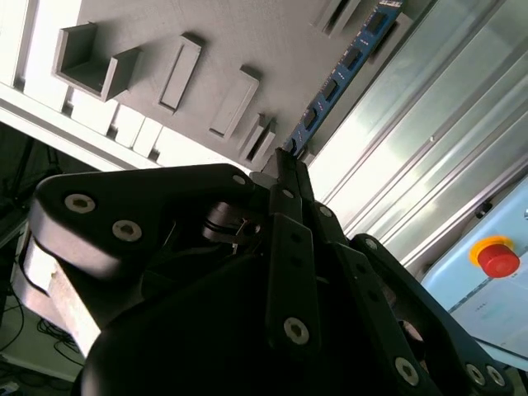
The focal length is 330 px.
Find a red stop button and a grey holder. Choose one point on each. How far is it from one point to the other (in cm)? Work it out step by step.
Red stop button: pixel (499, 261), depth ≈ 27.5 cm
Grey holder: pixel (112, 76), depth ≈ 21.5 cm
Difference across the image ≈ 33.0 cm
Depth difference = 27.5 − 21.5 = 6.0 cm
Total distance = √(difference across the image² + depth difference²) = √(33.0² + 6.0²) = 33.5 cm
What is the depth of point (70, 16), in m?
0.24
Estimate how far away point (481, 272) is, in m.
0.31
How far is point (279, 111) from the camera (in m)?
0.26
